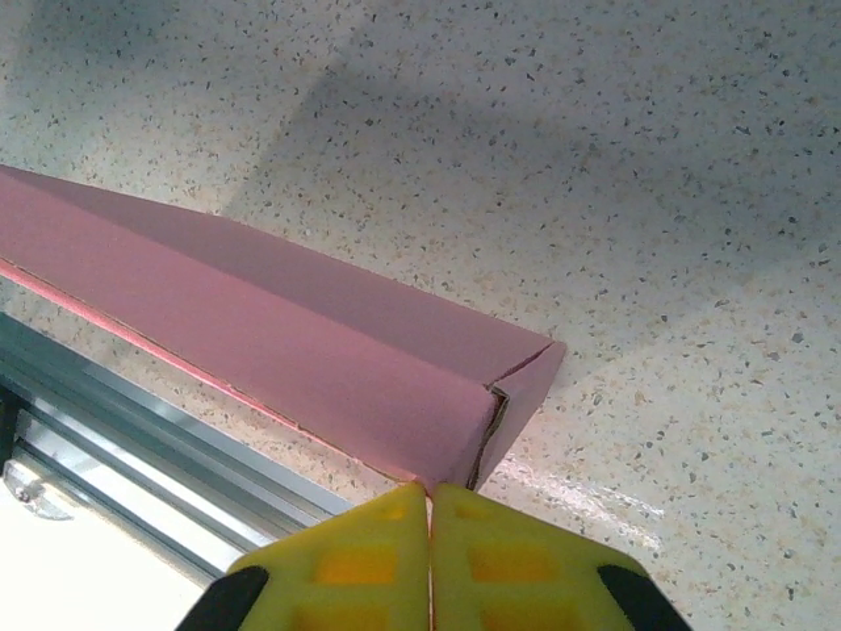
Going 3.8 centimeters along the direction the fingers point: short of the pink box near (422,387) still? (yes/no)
No.

